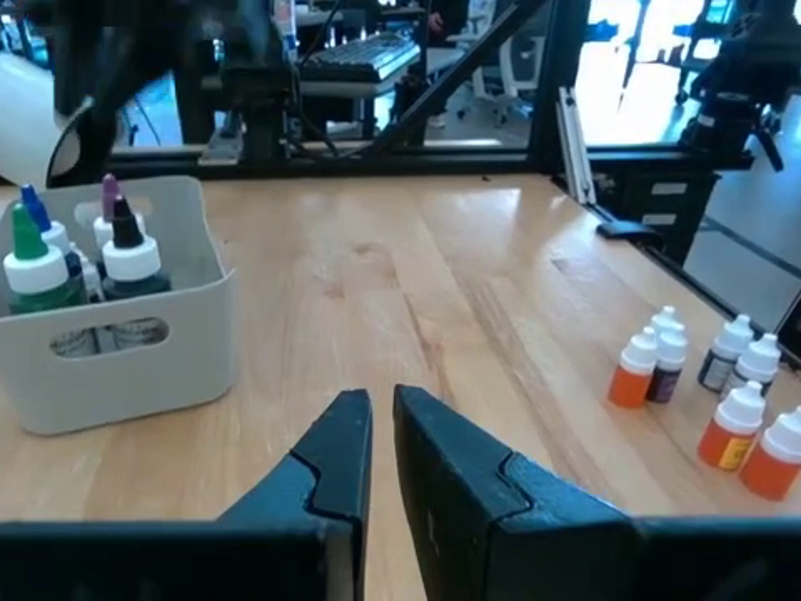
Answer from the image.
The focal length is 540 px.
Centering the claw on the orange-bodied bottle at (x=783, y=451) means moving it 20.0 centimetres to the right and 9.1 centimetres down.
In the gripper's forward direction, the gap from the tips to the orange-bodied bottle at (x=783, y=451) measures 11.3 centimetres.
